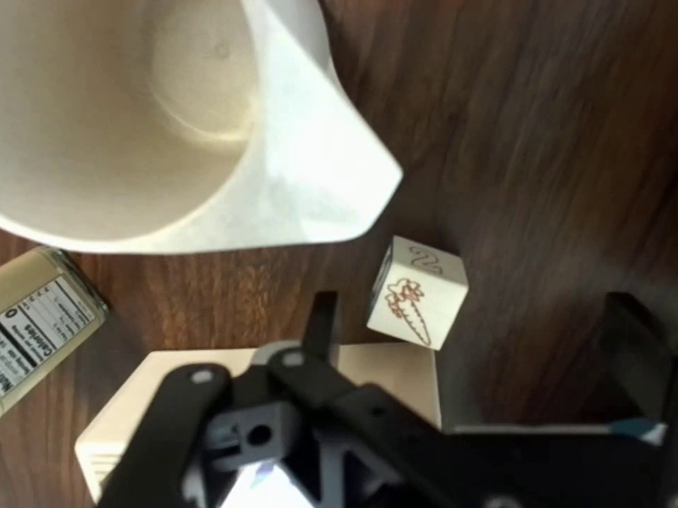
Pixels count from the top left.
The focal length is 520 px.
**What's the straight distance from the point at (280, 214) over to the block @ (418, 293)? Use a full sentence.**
The direct distance between the point at (280, 214) and the block @ (418, 293) works out to 80 millimetres.

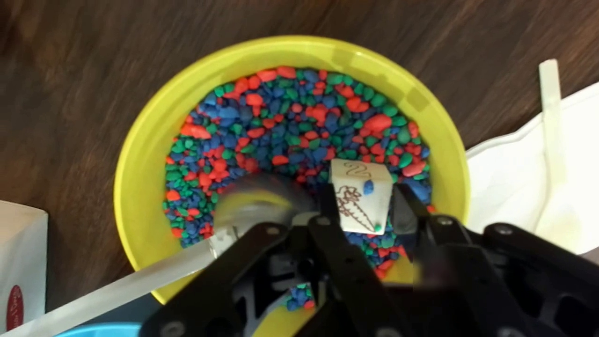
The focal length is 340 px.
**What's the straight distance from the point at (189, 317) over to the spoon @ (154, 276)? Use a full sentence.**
The direct distance between the point at (189, 317) and the spoon @ (154, 276) works out to 100 millimetres.

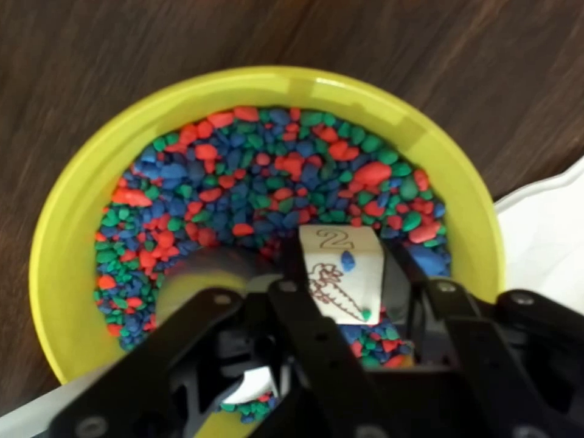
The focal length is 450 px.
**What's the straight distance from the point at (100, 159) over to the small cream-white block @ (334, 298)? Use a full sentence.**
The direct distance between the point at (100, 159) and the small cream-white block @ (334, 298) works out to 98 millimetres.

